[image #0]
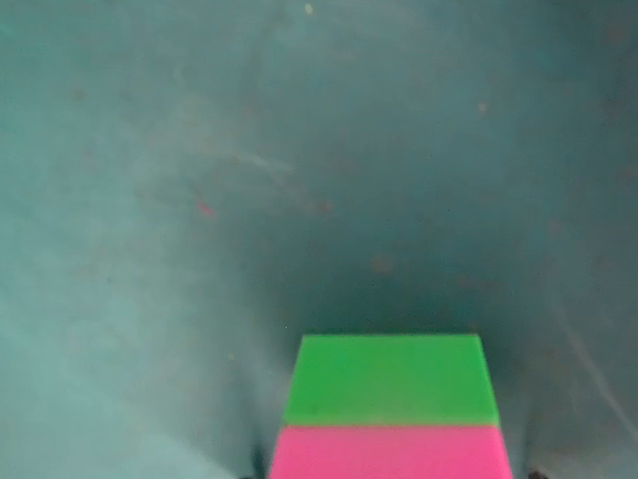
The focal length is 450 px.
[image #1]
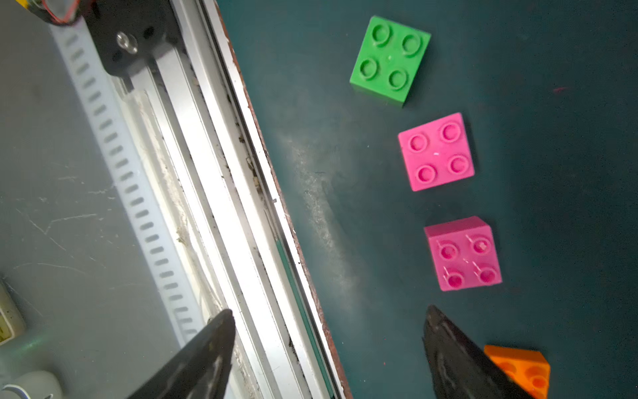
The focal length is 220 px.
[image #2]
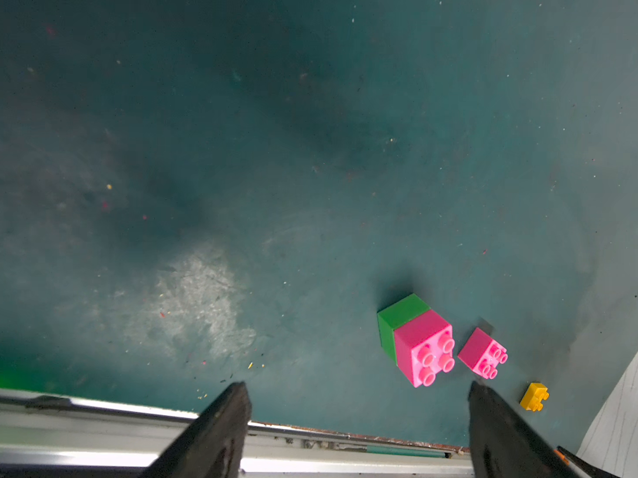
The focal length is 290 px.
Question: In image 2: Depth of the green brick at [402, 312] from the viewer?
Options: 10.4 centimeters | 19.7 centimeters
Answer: 19.7 centimeters

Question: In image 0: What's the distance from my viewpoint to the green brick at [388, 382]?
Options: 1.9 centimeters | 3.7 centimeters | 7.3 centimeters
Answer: 7.3 centimeters

